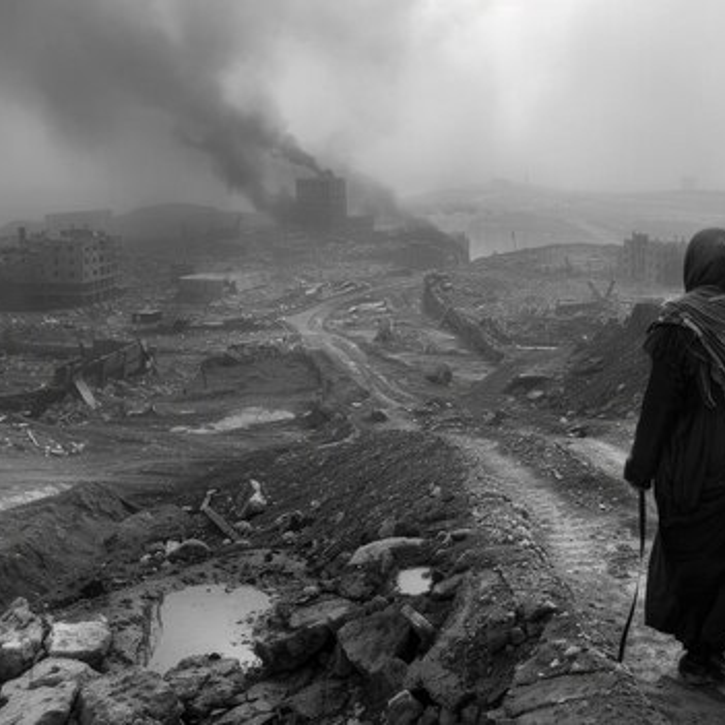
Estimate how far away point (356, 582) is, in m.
7.840
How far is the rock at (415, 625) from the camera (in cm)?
599.6
